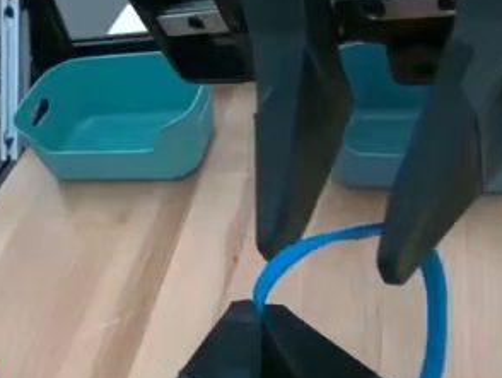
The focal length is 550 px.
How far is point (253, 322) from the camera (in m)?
0.094
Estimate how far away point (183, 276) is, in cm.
36.8
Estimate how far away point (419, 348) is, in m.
0.298
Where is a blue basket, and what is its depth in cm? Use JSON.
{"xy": [111, 117], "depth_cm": 50.4}
